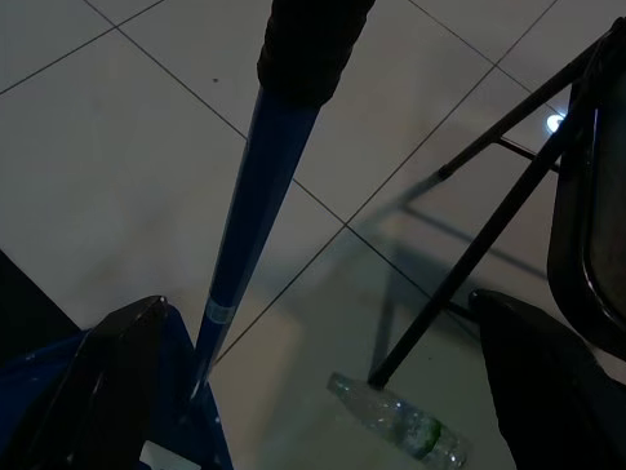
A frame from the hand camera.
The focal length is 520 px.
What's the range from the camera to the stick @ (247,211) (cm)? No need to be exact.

Maybe 11 cm.

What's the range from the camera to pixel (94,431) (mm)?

Its depth is about 70 mm.

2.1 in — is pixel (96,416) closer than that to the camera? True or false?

false

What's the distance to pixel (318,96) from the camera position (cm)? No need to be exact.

Roughly 8 cm from the viewpoint.

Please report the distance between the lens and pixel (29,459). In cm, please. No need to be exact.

6 cm or so.

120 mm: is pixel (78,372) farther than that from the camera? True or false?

false

